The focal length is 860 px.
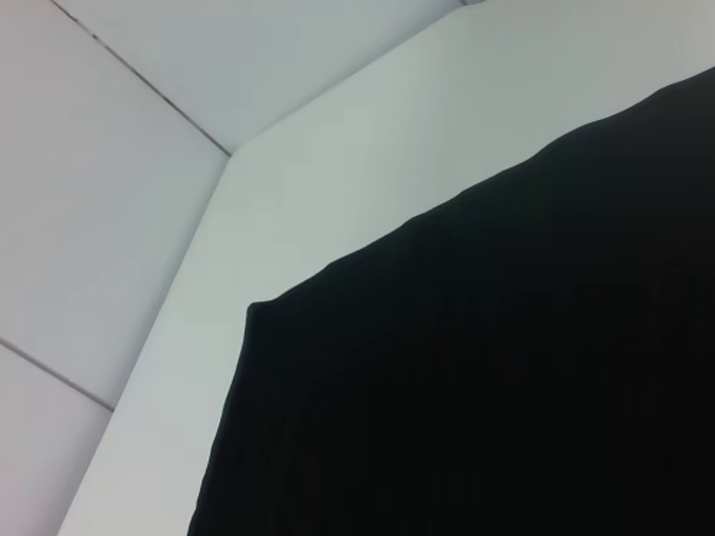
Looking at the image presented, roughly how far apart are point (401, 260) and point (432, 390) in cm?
15.2

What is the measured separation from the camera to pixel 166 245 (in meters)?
1.045

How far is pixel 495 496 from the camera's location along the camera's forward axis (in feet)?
1.585

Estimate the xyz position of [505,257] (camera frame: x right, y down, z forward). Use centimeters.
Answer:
(10.3, -0.7, 60.2)

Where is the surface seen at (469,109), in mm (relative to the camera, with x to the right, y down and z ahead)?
(100, -141, 772)

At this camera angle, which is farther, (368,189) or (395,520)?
(368,189)

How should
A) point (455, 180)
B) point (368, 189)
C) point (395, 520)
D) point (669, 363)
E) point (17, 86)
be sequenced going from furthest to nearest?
point (17, 86)
point (368, 189)
point (455, 180)
point (395, 520)
point (669, 363)

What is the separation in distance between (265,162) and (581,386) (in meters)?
0.640

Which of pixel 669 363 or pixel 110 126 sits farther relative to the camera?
pixel 110 126

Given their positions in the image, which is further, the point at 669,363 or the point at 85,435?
the point at 85,435

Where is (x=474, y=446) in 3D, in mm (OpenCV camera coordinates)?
(69, 107, 517)

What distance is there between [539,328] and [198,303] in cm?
49.4

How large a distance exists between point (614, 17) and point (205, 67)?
1.718 ft

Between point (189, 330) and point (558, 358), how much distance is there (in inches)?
19.72

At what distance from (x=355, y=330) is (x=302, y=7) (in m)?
0.442

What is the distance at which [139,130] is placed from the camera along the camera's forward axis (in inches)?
41.58

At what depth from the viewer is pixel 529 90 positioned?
0.719m

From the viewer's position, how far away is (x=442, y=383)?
571 millimetres

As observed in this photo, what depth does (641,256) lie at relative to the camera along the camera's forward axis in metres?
0.515

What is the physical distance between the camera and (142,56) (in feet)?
3.430

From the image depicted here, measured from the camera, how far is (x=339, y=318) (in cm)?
71.0

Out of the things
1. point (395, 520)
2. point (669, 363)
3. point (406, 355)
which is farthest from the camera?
point (406, 355)

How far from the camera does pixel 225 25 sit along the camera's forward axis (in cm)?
99.5
